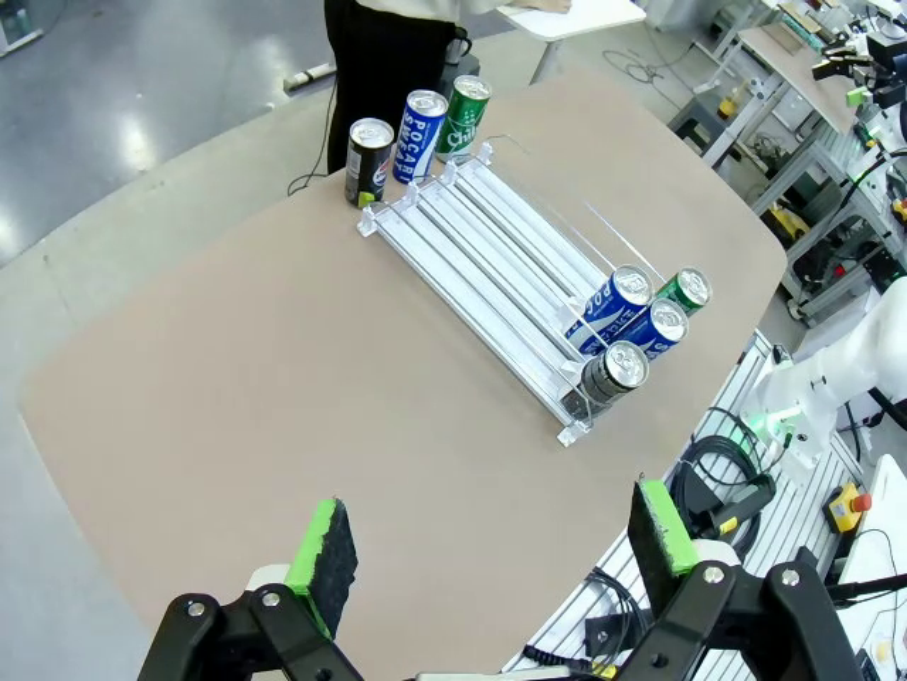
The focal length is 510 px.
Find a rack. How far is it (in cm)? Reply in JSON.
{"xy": [508, 263], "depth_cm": 67.2}
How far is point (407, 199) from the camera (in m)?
0.663
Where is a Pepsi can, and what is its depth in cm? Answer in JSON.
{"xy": [625, 294], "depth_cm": 52.7}
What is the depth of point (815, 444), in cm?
81.6
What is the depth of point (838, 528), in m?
0.799
